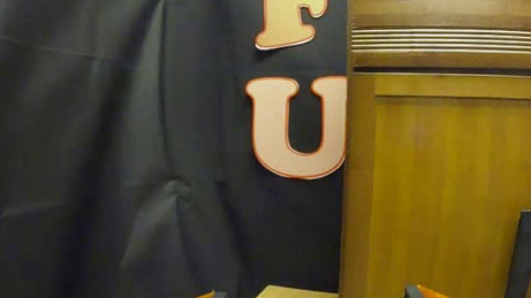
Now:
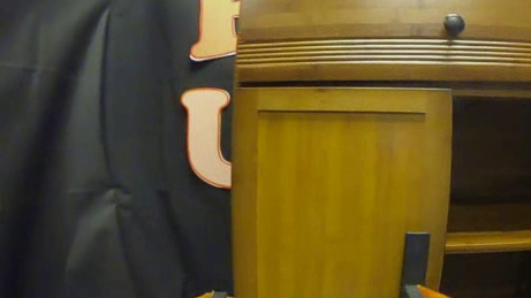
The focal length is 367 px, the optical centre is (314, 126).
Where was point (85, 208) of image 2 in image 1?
[144, 201]
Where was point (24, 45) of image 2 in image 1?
[82, 32]
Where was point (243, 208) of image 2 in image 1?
[358, 192]
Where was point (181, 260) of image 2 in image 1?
[238, 253]
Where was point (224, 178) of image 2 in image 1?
[293, 168]
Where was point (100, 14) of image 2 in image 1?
[156, 2]
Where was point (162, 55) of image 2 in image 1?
[223, 45]
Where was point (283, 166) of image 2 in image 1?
[403, 149]
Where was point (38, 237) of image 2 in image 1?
[96, 231]
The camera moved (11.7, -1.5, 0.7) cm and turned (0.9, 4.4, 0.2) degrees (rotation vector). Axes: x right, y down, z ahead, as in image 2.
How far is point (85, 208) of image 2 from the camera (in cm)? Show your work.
Same point in image 1: (144, 201)
Lens distortion: too large to triangulate
Depth by eye: about 94.0 cm
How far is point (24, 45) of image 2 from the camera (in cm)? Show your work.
Same point in image 1: (82, 32)
Lens distortion: too large to triangulate
Depth by eye: about 74.6 cm
